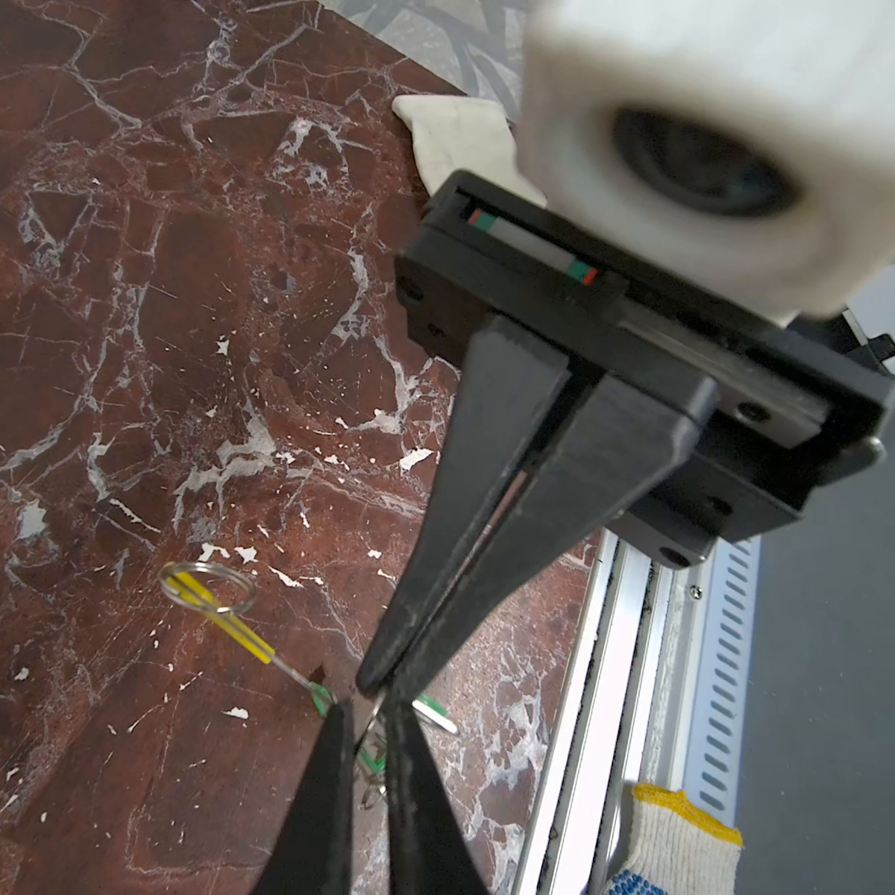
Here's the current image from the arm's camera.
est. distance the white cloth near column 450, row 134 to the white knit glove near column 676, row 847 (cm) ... 55.6
